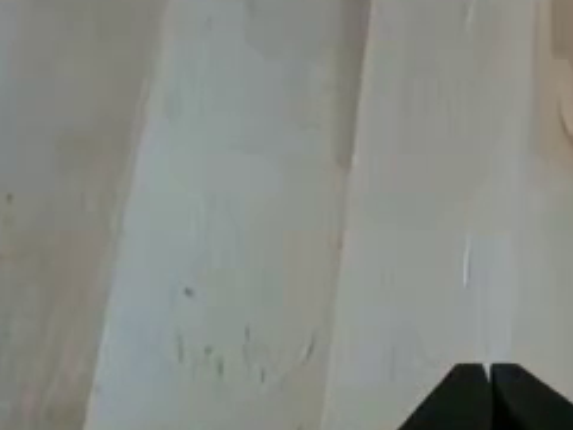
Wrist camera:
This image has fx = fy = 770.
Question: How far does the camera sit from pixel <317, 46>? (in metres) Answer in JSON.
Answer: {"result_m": 0.188}

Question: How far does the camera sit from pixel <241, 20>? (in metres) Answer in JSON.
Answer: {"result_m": 0.187}

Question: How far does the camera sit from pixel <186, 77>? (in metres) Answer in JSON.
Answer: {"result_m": 0.180}

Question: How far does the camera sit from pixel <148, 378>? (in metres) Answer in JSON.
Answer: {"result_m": 0.159}

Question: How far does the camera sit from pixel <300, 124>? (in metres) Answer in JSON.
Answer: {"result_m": 0.181}

